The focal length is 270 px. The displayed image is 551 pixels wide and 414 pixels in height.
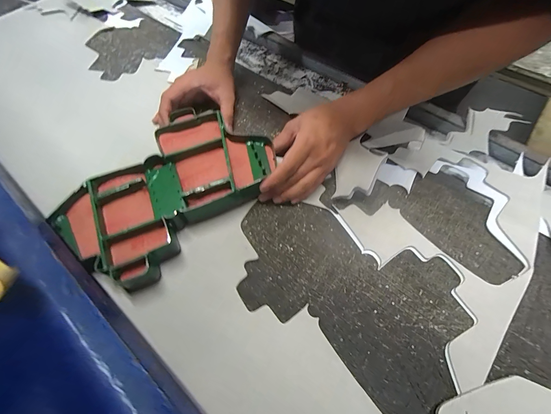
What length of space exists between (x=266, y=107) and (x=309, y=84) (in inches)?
4.79

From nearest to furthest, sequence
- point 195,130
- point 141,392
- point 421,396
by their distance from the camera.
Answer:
point 141,392, point 421,396, point 195,130

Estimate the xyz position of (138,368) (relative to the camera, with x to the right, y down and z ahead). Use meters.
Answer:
(-0.082, 0.097, 0.159)

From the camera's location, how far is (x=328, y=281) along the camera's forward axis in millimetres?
306

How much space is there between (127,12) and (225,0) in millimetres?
356

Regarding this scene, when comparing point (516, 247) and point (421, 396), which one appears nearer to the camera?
point (421, 396)

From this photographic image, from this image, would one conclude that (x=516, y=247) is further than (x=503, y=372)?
Yes

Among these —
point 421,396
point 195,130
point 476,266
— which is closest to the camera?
point 421,396

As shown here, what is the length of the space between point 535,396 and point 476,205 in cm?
20.3

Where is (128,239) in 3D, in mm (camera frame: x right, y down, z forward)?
(-174, 38, 312)

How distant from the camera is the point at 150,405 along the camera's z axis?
0.492ft

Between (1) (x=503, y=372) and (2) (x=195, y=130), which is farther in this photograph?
(2) (x=195, y=130)

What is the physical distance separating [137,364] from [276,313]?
0.517 ft

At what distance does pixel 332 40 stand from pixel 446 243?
33.5cm

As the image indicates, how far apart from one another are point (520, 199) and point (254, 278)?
0.36 meters

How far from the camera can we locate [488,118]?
404mm

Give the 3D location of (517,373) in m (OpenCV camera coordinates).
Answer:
(0.232, 0.160, 0.257)

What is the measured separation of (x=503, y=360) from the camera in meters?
0.26

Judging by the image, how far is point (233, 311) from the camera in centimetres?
29.2

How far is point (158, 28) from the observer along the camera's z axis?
1.892 ft

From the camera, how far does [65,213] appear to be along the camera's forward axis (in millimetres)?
330

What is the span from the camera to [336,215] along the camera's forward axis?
1.124 feet

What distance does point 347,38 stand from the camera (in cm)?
38.6
